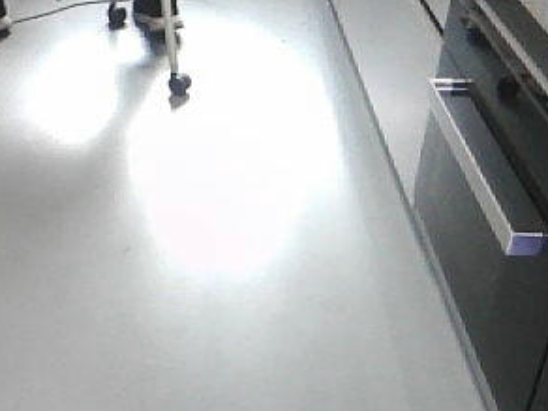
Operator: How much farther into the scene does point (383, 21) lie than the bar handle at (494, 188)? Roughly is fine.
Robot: Roughly 0.8m.
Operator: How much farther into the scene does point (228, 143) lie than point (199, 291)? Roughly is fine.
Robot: Roughly 0.5m.
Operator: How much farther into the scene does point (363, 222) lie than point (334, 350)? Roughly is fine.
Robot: Roughly 0.3m.
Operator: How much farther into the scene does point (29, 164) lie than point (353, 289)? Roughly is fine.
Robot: Roughly 0.3m.
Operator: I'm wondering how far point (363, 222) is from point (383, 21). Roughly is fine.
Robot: My estimate is 0.5m.
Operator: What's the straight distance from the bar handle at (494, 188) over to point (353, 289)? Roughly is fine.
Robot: Around 0.5m.
